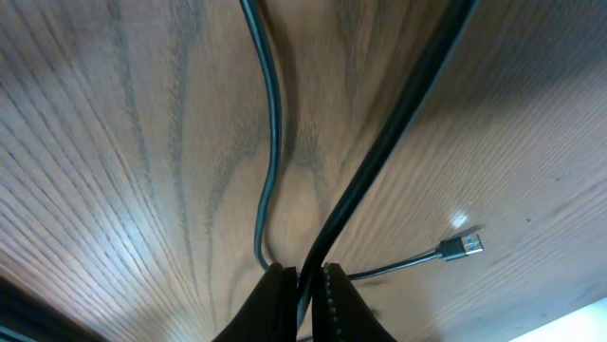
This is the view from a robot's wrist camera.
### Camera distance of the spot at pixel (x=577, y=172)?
0.197 m

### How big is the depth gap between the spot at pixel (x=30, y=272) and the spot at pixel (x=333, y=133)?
0.050 m

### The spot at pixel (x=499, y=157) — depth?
0.172 m

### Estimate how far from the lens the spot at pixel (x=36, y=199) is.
0.144 m

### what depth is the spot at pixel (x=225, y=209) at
0.171 m

